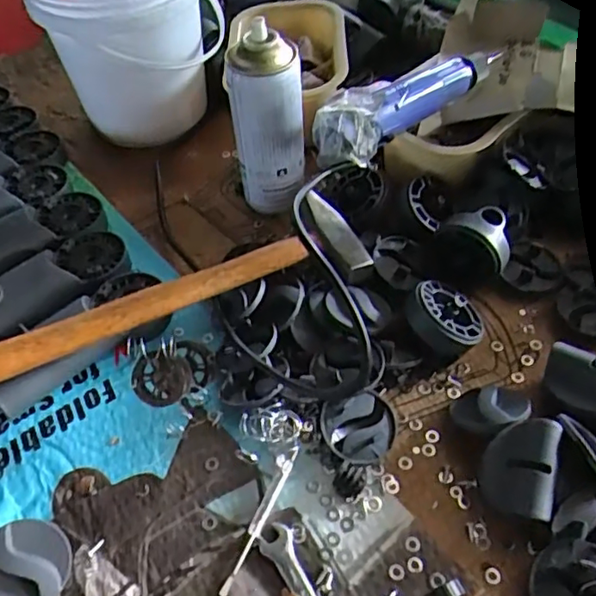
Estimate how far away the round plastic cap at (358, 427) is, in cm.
44.3
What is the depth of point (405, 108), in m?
0.536
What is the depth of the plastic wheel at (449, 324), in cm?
48.9
